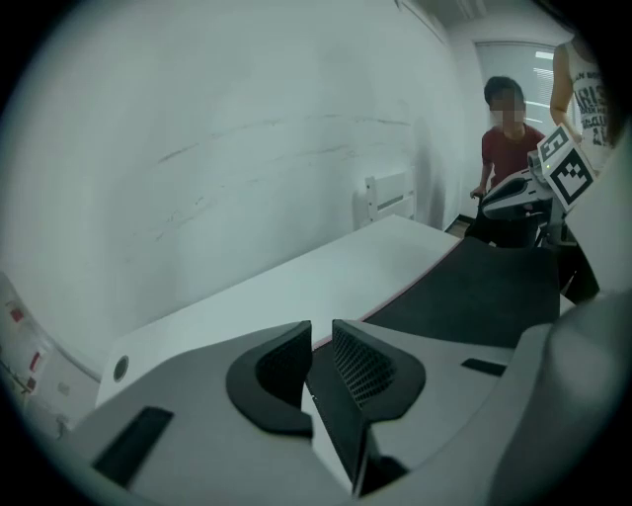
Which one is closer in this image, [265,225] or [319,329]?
[319,329]

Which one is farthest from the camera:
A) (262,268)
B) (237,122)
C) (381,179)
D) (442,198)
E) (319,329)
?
(442,198)

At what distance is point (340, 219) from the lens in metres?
0.54

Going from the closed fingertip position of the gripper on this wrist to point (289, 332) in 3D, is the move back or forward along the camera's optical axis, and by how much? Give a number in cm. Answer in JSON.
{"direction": "back", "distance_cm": 2.0}

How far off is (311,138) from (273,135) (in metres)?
0.11

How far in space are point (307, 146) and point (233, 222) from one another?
297mm

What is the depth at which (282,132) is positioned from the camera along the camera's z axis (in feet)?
1.07

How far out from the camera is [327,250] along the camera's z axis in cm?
31.7

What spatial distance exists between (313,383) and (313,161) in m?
0.49

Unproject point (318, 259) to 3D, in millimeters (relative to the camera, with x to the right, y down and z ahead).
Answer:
(2, 17, 297)

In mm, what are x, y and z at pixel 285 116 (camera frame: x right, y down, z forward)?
(-83, -353, 307)

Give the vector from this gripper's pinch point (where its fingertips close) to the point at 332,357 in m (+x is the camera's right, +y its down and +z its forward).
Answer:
(0.008, 0.061, 0.030)

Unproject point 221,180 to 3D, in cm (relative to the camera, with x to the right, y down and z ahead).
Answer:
(-23.1, -17.0, 30.3)

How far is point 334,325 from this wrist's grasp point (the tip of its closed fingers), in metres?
0.01

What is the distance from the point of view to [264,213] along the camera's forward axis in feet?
1.29

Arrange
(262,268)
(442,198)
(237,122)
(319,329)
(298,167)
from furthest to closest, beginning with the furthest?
(442,198)
(262,268)
(298,167)
(237,122)
(319,329)

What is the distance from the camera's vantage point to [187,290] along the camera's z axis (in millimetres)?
339

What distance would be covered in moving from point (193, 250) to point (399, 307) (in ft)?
1.51

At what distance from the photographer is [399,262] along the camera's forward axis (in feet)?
0.81

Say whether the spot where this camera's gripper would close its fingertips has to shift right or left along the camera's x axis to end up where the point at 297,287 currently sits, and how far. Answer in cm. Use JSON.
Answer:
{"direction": "left", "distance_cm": 4.1}

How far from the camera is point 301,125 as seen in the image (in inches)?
13.29

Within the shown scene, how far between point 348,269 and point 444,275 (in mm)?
160

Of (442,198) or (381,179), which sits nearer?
(381,179)

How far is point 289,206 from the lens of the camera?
1.387 feet

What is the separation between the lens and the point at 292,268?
0.29m

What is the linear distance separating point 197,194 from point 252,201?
5.36 inches
